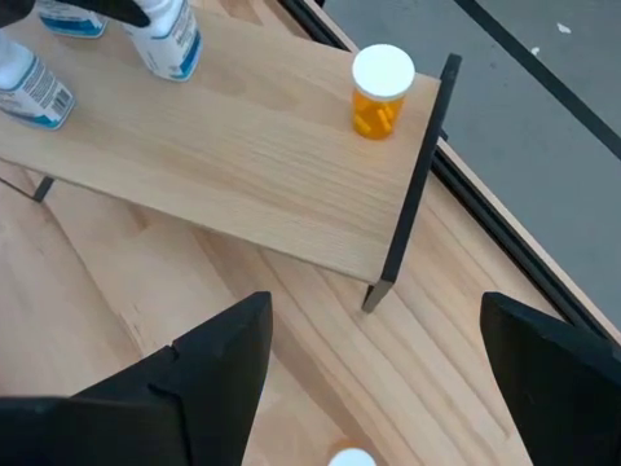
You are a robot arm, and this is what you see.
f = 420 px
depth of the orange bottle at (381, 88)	292 millimeters.
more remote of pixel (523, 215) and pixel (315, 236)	Pixel (523, 215).
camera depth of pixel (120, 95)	374 millimeters.
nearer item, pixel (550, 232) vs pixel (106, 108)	Pixel (106, 108).
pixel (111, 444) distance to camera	45 millimeters.
